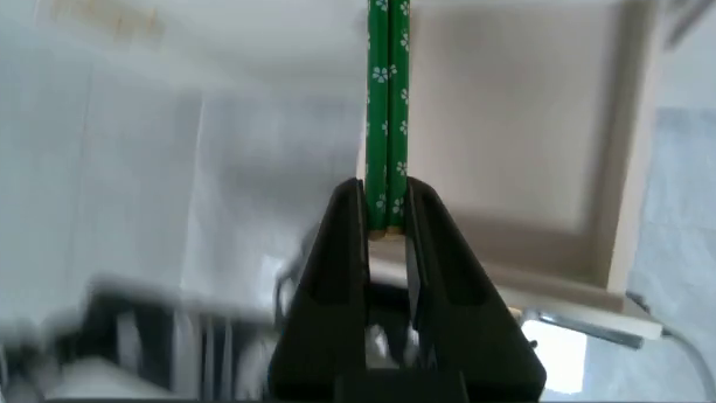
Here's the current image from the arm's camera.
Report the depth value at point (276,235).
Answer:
127.9 centimetres.
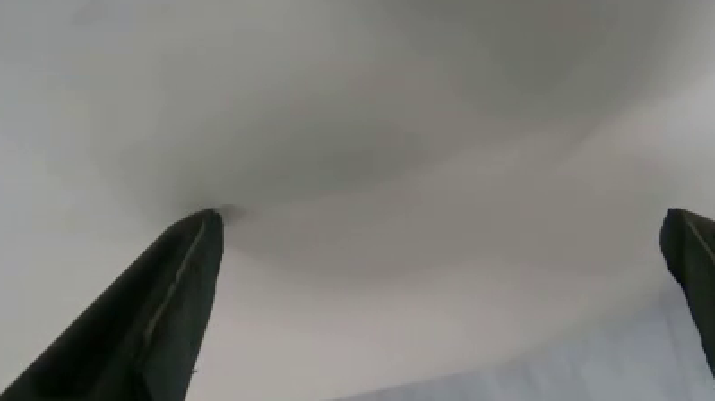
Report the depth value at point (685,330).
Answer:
58.0 centimetres.
